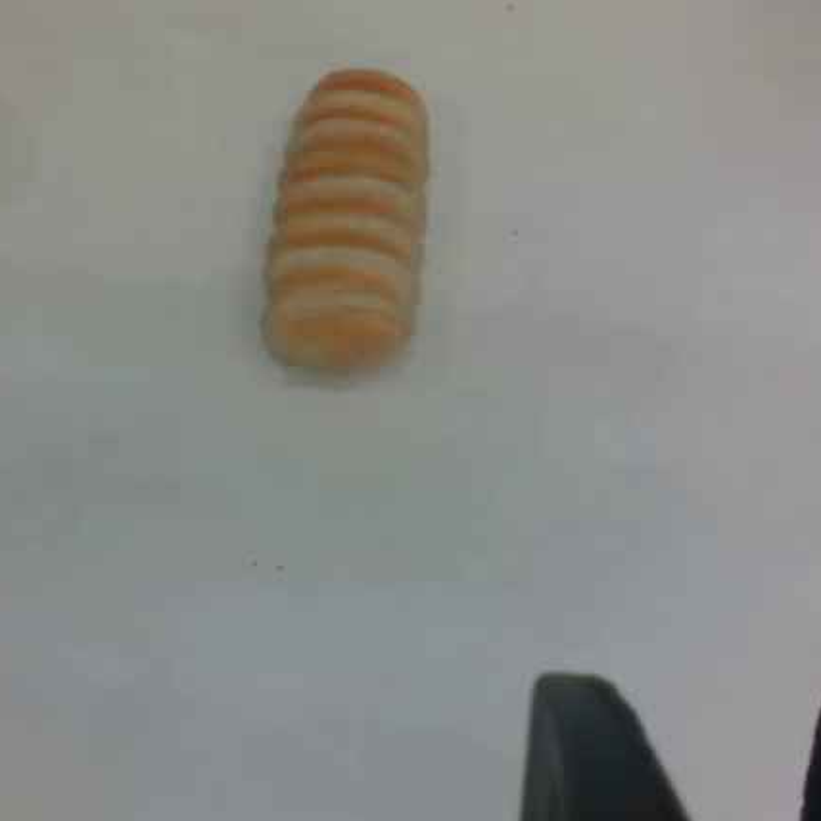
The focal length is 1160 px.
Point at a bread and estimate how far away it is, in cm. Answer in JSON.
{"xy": [344, 256], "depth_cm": 46.4}
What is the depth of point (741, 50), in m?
0.564
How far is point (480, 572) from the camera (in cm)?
44.6
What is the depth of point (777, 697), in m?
0.425
